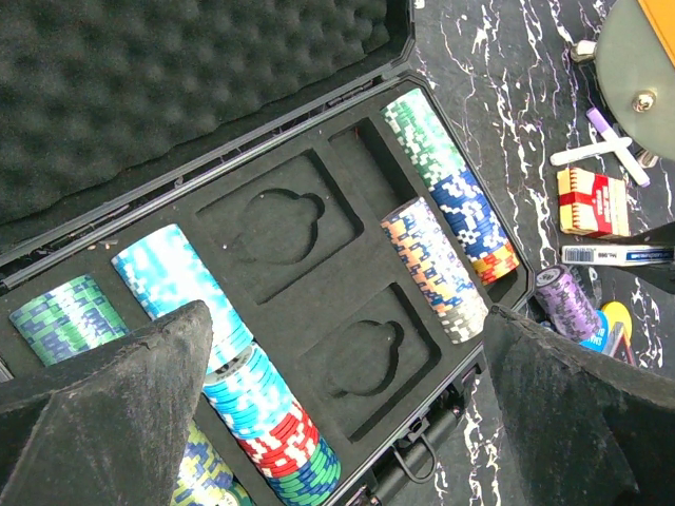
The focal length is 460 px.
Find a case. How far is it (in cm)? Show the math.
Location: (278, 189)
Endpoints: (146, 130), (436, 442)
Apparent size = √((436 - 146)² + (442 - 130)²) = 426 px
Actual size ≈ 29.6 cm
Depth = focal length · actual size / apparent size = 460 · 29.6 / 426 = 32.0 cm
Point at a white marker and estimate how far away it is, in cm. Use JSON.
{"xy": [561, 158], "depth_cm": 49.2}
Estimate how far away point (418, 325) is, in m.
0.328
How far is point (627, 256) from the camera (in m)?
0.444
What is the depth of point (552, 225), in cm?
47.9
